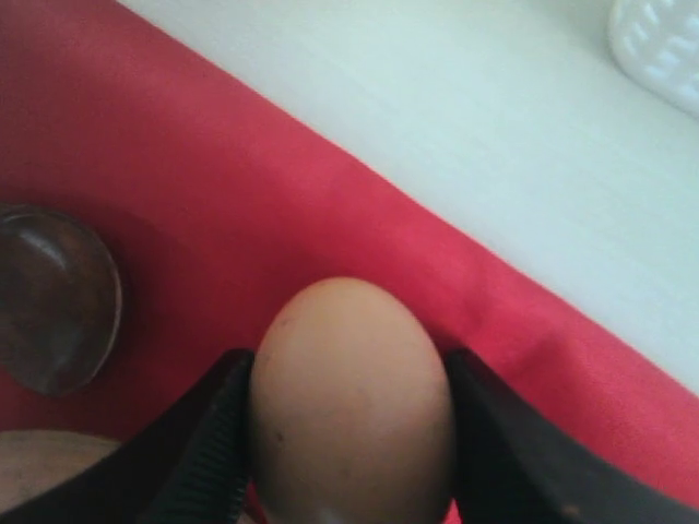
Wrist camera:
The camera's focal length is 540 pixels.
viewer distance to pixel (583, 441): 11.4 centimeters
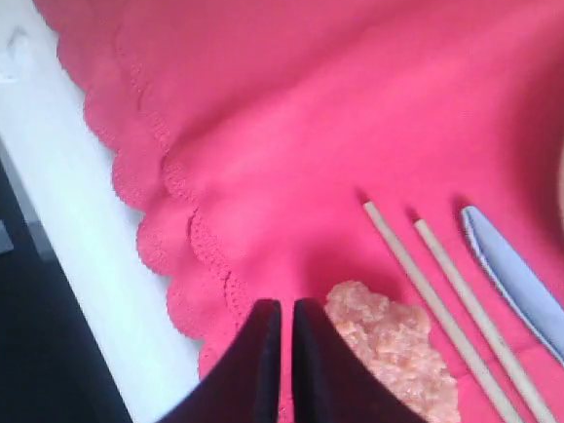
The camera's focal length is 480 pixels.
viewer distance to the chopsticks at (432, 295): 21.7 centimeters
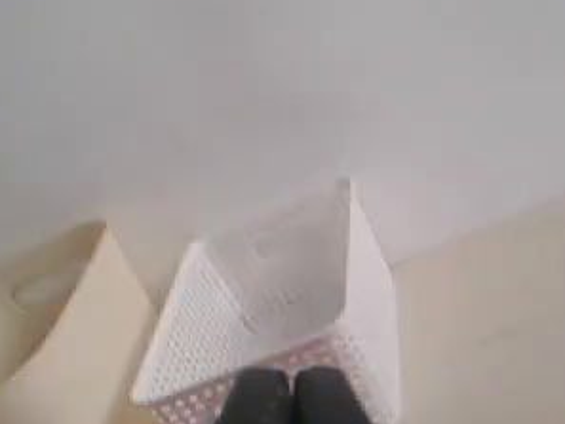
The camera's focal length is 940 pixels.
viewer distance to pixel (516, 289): 62.6 centimeters
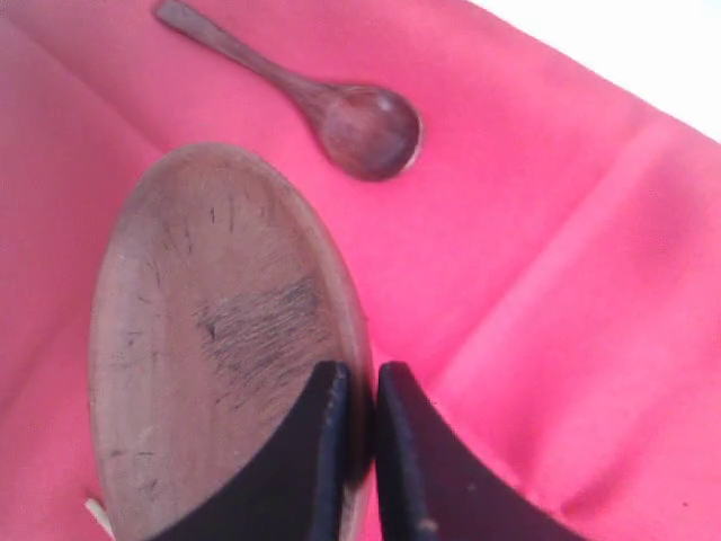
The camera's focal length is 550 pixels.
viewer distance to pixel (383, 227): 24.5 centimeters
